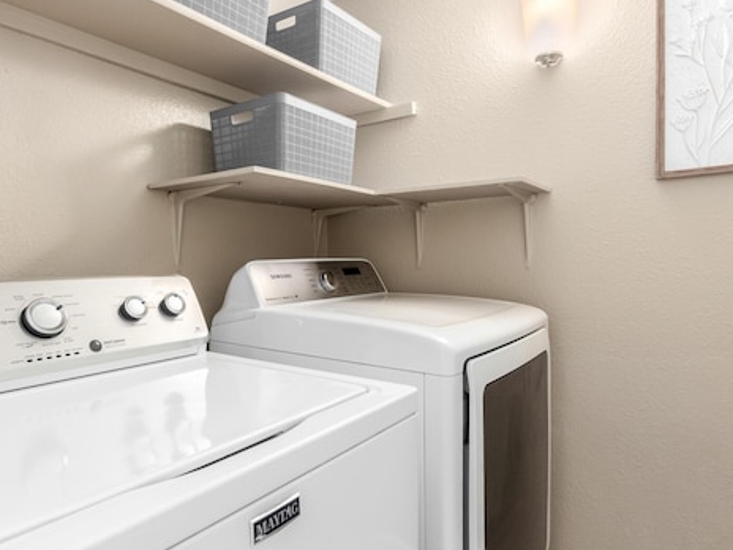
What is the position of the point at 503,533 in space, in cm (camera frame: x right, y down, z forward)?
(33, 64, 130)

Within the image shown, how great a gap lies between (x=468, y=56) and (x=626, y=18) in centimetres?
50

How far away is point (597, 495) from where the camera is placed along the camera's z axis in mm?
1728

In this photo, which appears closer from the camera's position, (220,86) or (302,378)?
(302,378)

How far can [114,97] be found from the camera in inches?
55.3

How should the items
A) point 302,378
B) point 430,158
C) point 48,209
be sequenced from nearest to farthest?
point 302,378 < point 48,209 < point 430,158

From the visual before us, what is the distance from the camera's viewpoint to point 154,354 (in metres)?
1.13

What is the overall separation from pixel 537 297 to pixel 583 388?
1.06 ft

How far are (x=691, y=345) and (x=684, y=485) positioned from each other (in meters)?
0.42

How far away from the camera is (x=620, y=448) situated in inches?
66.7

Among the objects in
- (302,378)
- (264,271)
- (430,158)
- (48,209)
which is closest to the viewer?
(302,378)

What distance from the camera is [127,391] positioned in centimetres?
92

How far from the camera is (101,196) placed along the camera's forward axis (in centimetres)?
137

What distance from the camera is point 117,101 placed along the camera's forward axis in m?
1.41

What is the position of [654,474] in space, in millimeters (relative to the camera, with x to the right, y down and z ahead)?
(870, 608, 1649)

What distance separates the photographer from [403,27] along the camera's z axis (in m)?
2.06

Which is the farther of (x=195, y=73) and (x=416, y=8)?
(x=416, y=8)

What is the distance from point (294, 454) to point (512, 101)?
5.12ft

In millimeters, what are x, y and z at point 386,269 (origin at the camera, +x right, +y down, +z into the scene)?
(76, -23, 2131)

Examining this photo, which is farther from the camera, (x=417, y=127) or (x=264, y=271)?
(x=417, y=127)

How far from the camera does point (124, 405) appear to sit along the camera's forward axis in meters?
0.84

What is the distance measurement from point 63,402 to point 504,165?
5.11 ft

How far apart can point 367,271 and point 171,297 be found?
35.2 inches
